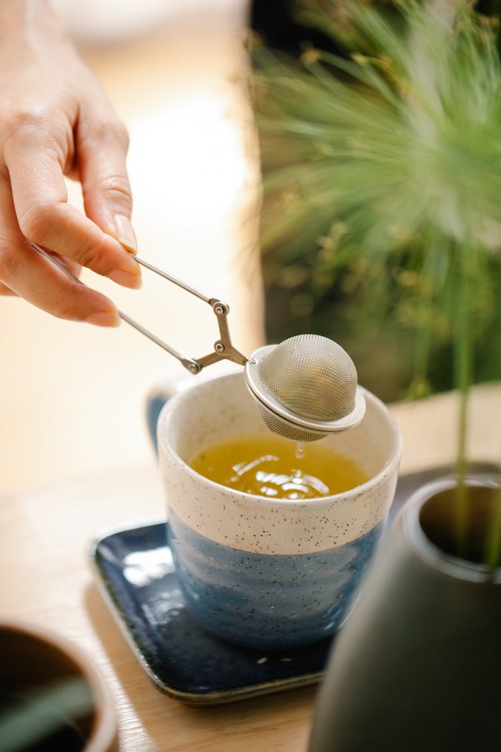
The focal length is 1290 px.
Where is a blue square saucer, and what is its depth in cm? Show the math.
Pixel: (183, 636)
Edge pixels: (111, 609), (333, 639)
Size in the image = sqrt((333 - 111)^2 + (639 - 609)^2) = 224 px
Real size ≈ 8.6 cm
Depth = focal length * real size / size in the image = 1290 * 8.6 / 224 = 49.5 cm
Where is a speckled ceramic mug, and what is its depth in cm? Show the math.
Pixel: (266, 535)
Edge pixels: (194, 386), (329, 634)
Size in the image = sqrt((329 - 194)^2 + (634 - 386)^2) = 282 px
Real size ≈ 10.3 cm
Depth = focal length * real size / size in the image = 1290 * 10.3 / 282 = 47.1 cm
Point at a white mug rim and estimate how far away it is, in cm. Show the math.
Pixel: (288, 501)
Edge pixels: (157, 443), (394, 468)
Size in the image = sqrt((394 - 157)^2 + (468 - 443)^2) = 238 px
Real size ≈ 8.5 cm
Depth = focal length * real size / size in the image = 1290 * 8.5 / 238 = 46.1 cm
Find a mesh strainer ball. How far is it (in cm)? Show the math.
Pixel: (305, 388)
Edge pixels: (248, 362), (363, 412)
Size in the image = sqrt((363 - 248)^2 + (412 - 362)^2) = 125 px
Real size ≈ 4.9 cm
Depth = focal length * real size / size in the image = 1290 * 4.9 / 125 = 50.6 cm
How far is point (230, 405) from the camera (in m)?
0.538
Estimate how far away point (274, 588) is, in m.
0.466
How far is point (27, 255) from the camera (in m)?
0.506
